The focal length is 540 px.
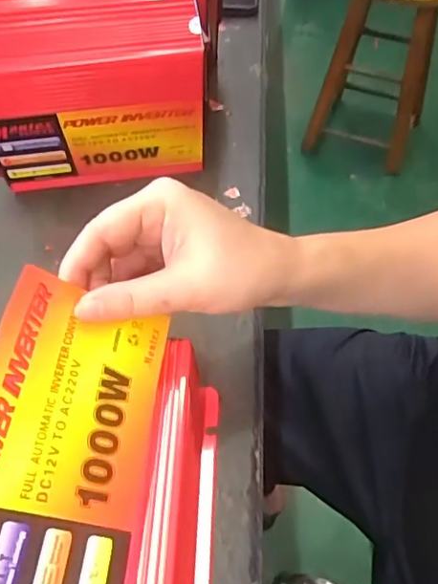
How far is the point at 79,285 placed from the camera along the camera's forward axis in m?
0.273

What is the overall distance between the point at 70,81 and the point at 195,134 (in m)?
0.112

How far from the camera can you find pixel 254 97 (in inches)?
21.50

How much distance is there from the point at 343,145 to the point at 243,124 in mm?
1091

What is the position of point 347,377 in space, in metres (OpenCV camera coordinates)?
(0.128, 0.085, 0.541)

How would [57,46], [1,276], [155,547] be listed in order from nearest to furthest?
1. [155,547]
2. [57,46]
3. [1,276]

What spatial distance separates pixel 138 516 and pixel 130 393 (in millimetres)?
56

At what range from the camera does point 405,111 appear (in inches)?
54.78

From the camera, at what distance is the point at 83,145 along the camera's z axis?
419mm

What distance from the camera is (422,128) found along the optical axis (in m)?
1.538

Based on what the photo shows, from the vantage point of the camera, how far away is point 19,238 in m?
0.437

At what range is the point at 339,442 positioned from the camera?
0.521 m

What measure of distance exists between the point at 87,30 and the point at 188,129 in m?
0.105

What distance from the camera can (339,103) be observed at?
5.296 ft

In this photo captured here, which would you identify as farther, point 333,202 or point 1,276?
point 333,202

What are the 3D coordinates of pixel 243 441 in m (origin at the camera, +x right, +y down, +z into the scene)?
(0.016, 0.096, 0.348)

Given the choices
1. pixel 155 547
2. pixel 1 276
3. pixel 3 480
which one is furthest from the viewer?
pixel 1 276

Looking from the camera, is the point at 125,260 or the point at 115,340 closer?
the point at 115,340

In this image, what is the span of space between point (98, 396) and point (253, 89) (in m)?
0.403

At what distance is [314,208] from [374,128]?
515mm

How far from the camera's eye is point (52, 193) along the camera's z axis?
1.523ft

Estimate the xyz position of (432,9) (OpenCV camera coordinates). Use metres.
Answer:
(0.460, -0.610, 1.153)

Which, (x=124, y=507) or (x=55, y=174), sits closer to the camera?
(x=124, y=507)
